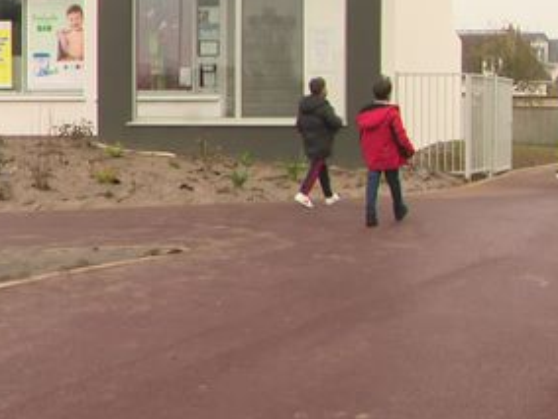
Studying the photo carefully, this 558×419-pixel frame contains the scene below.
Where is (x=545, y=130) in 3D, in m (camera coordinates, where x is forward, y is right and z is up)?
(43.29, 10.68, 3.14)

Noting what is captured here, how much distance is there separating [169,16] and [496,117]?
6.01 metres

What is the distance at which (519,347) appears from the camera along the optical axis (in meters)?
6.53

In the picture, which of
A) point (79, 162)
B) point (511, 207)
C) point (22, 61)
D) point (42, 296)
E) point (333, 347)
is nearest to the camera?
point (333, 347)

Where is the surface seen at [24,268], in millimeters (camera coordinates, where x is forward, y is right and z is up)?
(9343, -2093, -481)

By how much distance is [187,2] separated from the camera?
18443 millimetres

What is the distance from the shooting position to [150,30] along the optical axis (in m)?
18.5

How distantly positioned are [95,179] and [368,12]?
5146 mm

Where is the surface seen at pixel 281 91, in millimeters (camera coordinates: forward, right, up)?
(18013, 49, 1935)

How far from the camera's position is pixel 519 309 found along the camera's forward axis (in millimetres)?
7567

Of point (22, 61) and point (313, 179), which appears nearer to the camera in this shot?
point (313, 179)

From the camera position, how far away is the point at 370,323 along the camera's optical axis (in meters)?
7.24

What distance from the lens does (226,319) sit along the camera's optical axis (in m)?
7.48

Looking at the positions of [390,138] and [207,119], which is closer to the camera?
[390,138]

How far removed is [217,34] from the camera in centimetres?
1836

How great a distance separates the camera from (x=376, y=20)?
17058 mm

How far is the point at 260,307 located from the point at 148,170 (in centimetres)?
811

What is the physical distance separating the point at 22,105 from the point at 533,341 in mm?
15075

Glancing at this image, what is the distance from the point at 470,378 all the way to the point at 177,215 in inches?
297

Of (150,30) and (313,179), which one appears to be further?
(150,30)

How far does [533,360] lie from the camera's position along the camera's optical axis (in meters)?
6.22

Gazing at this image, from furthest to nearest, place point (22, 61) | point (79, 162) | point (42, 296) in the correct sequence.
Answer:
1. point (22, 61)
2. point (79, 162)
3. point (42, 296)

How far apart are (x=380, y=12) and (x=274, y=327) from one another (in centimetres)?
1074
